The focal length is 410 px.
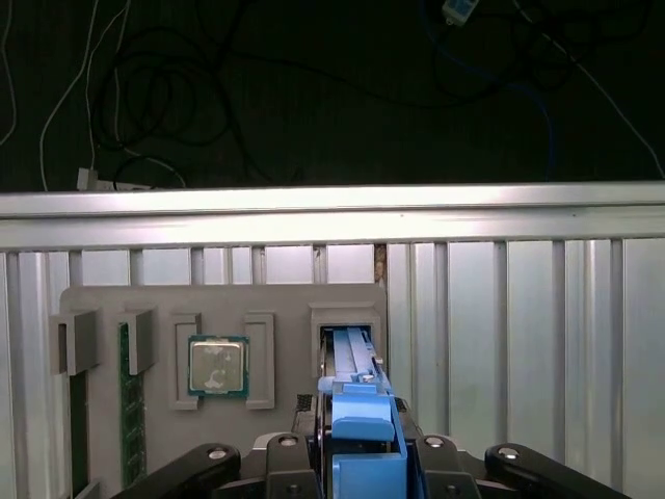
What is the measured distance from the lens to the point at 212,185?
108.3 cm

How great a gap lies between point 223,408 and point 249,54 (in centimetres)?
103.7

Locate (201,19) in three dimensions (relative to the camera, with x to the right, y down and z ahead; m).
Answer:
(-0.347, -0.621, 1.072)

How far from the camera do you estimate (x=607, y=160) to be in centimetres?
111.4

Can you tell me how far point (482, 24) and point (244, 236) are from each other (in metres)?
1.12

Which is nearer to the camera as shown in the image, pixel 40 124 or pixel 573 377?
pixel 573 377

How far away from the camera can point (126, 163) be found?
1.08 m

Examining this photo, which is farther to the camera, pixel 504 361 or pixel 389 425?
pixel 504 361

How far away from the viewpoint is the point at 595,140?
3.644ft

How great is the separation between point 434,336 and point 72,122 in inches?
46.61

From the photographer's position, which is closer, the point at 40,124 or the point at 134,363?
the point at 134,363

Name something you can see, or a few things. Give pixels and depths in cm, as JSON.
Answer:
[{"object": "dark floor", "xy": [312, 93], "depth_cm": 108.0}]

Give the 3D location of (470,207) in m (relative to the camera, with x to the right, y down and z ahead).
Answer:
(0.091, -0.031, 0.270)

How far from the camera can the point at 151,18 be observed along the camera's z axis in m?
1.07

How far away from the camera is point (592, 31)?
1100 mm

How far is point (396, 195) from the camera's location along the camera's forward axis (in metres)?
0.27

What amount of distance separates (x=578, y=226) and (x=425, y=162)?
2.816 ft

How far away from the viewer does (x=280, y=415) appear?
26.1 centimetres
